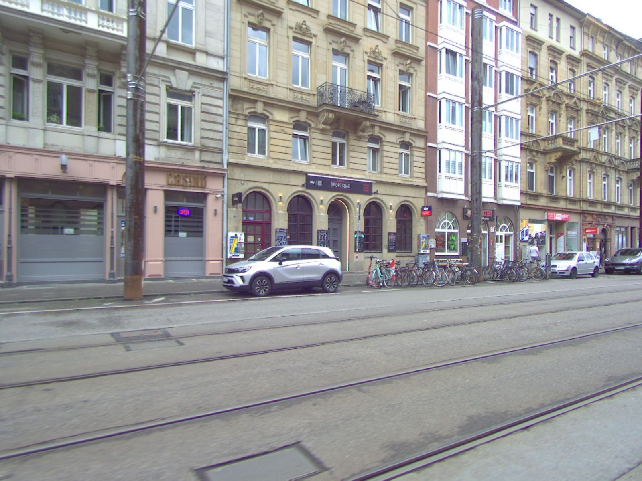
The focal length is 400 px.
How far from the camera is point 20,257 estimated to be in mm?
12675

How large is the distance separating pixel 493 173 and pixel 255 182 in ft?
55.1

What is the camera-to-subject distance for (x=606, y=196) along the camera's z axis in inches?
1348

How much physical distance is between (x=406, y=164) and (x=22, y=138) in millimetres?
17556

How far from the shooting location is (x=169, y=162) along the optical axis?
1504 cm

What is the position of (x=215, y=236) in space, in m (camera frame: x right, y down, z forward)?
(-4.36, -0.17, 16.09)

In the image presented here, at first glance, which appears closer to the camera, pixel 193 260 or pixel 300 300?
pixel 300 300

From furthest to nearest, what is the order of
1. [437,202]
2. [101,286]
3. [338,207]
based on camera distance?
[437,202] > [338,207] > [101,286]

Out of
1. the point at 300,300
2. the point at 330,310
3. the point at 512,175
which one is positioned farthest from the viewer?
the point at 512,175

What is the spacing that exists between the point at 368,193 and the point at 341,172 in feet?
6.27

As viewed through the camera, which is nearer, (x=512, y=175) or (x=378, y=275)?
(x=378, y=275)

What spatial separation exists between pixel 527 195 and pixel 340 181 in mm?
15879

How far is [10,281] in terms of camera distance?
1148 cm

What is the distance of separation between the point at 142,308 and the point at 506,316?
721cm

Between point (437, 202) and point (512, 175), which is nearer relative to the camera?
point (437, 202)

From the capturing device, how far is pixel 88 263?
1379 centimetres

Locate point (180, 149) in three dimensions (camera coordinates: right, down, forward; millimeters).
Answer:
(-5554, -3451, 15353)

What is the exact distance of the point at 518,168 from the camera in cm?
2781

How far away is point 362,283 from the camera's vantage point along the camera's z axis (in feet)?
45.9

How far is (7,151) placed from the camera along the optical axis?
39.8 feet

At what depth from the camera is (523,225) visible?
2803cm

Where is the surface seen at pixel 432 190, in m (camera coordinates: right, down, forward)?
(6.38, -2.79, 23.15)

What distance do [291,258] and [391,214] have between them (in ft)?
32.9
